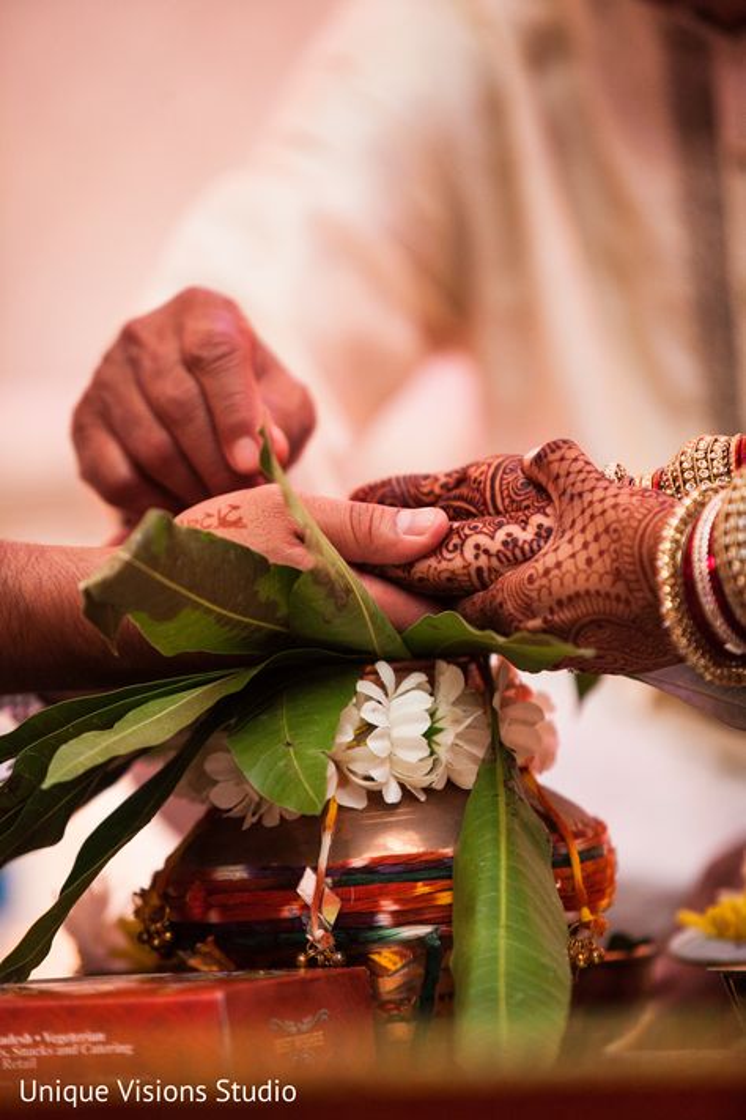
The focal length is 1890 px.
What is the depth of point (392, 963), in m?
0.649
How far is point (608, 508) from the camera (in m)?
0.639
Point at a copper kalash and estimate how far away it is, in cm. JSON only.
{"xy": [367, 886], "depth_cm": 65.2}
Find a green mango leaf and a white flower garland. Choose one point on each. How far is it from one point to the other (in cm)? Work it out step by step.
Green mango leaf: at (505, 931), depth ≈ 60.4 cm
White flower garland: at (398, 742), depth ≈ 66.1 cm
Gap across the image ≈ 6.4 cm
Depth gap = 66.1 − 60.4 = 5.7 cm
Distance = √(gap across the image² + depth gap²) = √(6.4² + 5.7²) = 8.6 cm
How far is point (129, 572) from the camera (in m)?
0.598
